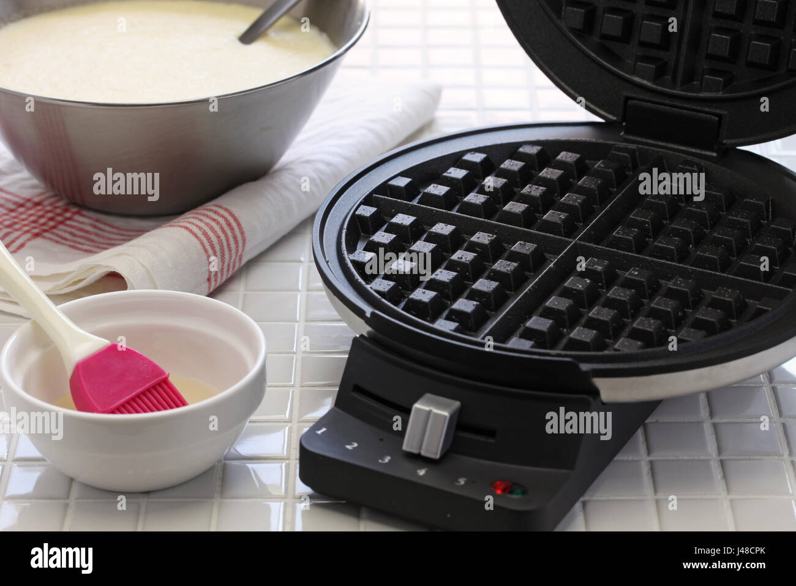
**what is distance between the waffle iron hinge at (x=673, y=127) and the brush bristles at (x=153, y=399)
Give it in inches.**
11.9 inches.

**What size is the waffle iron hinge at (x=673, y=127) along its longest edge, in inches?**
1.9 inches.

**Along the viewing direction, how far away is the brush bristles at (x=153, y=399), in inches?**
26.7 inches.

**How far from the camera would you say the waffle iron hinge at (x=673, y=127) is, in inches?**
32.2 inches.

